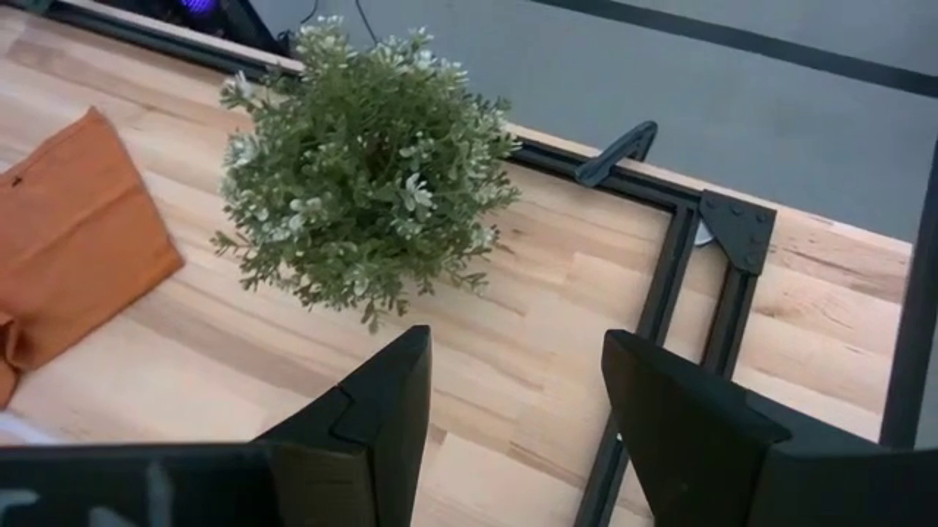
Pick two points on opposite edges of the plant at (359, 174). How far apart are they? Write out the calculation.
Real span ≈ 17.8 cm
Opposite edges: (226, 166), (508, 183)
Span in pixels = √((508 - 226)² + (183 - 166)²) = 283 px
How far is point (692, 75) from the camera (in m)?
1.429
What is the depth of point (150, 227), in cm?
47.7
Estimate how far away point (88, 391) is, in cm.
43.6
